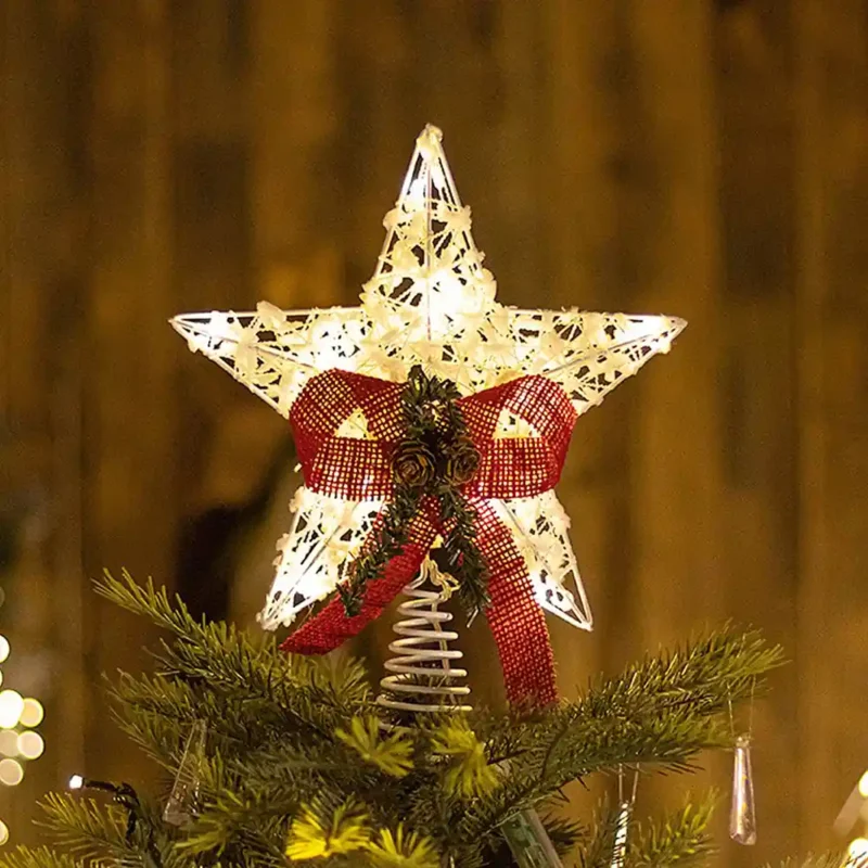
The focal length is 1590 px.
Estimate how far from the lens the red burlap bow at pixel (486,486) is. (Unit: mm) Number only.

698

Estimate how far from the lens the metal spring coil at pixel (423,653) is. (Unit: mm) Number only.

727

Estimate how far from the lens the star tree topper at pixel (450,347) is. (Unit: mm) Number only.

737

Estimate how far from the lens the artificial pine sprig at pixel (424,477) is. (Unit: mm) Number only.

668

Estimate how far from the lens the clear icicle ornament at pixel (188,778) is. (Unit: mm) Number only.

669

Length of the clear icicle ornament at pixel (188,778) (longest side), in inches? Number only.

1.8

